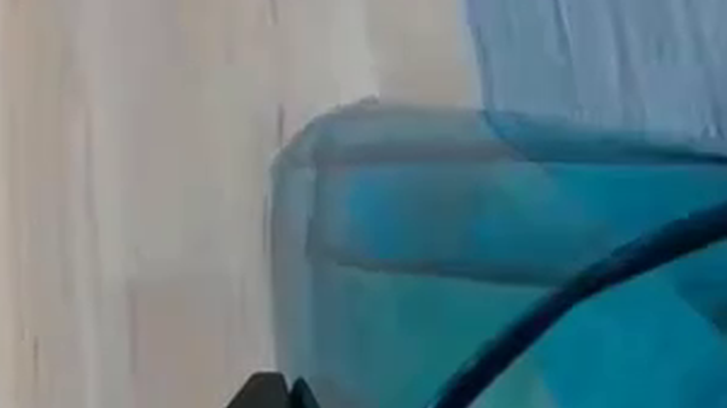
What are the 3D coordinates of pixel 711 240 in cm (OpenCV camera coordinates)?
(9.6, 1.1, 23.7)

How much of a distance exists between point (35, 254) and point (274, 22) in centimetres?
10.1

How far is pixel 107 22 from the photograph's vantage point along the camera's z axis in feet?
0.779

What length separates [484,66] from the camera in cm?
24.0

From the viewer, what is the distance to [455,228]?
0.764 ft

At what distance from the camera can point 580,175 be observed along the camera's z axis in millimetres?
237

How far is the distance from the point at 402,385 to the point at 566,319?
5.0 centimetres

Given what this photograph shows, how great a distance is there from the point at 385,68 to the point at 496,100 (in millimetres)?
33

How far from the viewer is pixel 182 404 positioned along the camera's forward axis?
0.720ft

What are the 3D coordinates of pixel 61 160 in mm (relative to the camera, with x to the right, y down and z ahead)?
(-92, -14, 230)

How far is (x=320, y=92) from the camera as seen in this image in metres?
0.237

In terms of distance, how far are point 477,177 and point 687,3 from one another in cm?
7.7

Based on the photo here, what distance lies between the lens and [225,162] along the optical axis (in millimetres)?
232

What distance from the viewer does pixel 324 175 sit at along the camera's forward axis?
0.764 ft

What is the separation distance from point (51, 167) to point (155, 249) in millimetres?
42

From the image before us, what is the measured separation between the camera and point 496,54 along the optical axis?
24.1 cm

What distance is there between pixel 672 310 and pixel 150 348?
0.148m

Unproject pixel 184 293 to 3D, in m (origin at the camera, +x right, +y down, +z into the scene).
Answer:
(-0.053, 0.026, 0.225)
